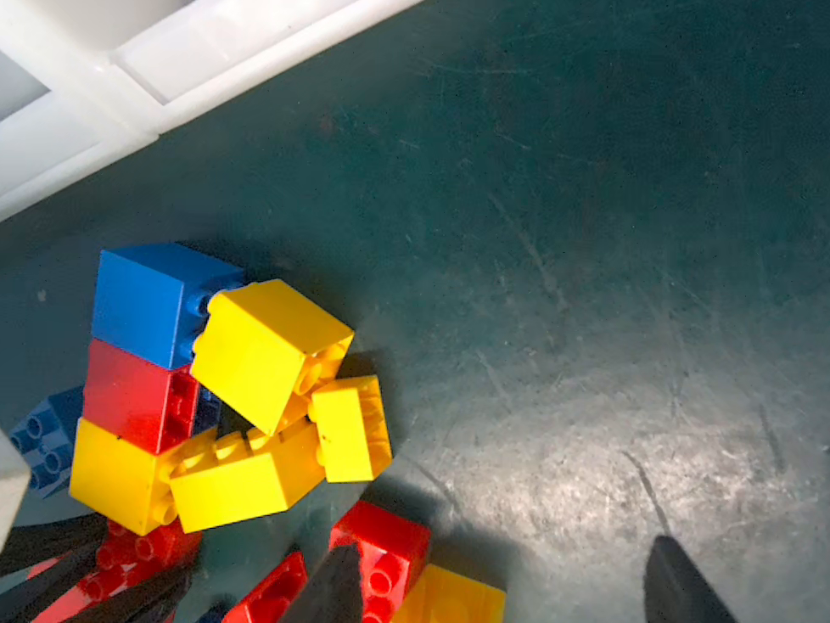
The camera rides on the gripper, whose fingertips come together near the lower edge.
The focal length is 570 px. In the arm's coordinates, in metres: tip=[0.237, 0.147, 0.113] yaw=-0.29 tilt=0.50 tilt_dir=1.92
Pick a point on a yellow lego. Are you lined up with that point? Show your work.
Yellow lego: at (450, 617)
Where the gripper would land: (577, 391)
Error right in the picture ≈ -0.040 m
Error up in the picture ≈ -0.071 m
Picture right, in the arm's axes = (cos(yaw), sin(yaw)) = (cos(-0.29), sin(-0.29)) = (0.958, -0.286)
Picture up, in the arm's axes = (-sin(yaw), cos(yaw)) = (0.286, 0.958)
Move = error right × picture right + error up × picture up = -0.040 × (0.958, -0.286) + (-0.071) × (0.286, 0.958) = (-0.059, -0.057) m
New position = tip + move = (0.237, 0.147) + (-0.059, -0.057) = (0.178, 0.090) m
Length of the move = √((-0.059)² + (-0.057)²) = 0.082 m
Lined up (within 0.02 m)? 0.082 ≥ 0.02, so no
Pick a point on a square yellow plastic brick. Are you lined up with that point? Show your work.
Square yellow plastic brick: at (235, 483)
Where the gripper would land: (577, 391)
Error right in the picture ≈ -0.117 m
Error up in the picture ≈ -0.033 m
Picture right, in the arm's axes = (cos(yaw), sin(yaw)) = (cos(-0.29), sin(-0.29)) = (0.958, -0.286)
Picture up, in the arm's axes = (-sin(yaw), cos(yaw)) = (0.286, 0.958)
Move = error right × picture right + error up × picture up = -0.117 × (0.958, -0.286) + (-0.033) × (0.286, 0.958) = (-0.122, 0.002) m
New position = tip + move = (0.237, 0.147) + (-0.122, 0.002) = (0.115, 0.149) m
Length of the move = √((-0.122)² + 0.002²) = 0.122 m
Lined up (within 0.02 m)? 0.122 ≥ 0.02, so no
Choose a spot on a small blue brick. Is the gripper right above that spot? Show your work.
Small blue brick: at (156, 281)
Where the gripper would land: (577, 391)
Error right in the picture ≈ -0.147 m
Error up in the picture ≈ 0.034 m
Picture right, in the arm's axes = (cos(yaw), sin(yaw)) = (cos(-0.29), sin(-0.29)) = (0.958, -0.286)
Picture up, in the arm's axes = (-sin(yaw), cos(yaw)) = (0.286, 0.958)
Move = error right × picture right + error up × picture up = -0.147 × (0.958, -0.286) + 0.034 × (0.286, 0.958) = (-0.131, 0.075) m
New position = tip + move = (0.237, 0.147) + (-0.131, 0.075) = (0.106, 0.222) m
Length of the move = √((-0.131)² + 0.075²) = 0.151 m
Lined up (within 0.02 m)? 0.151 ≥ 0.02, so no
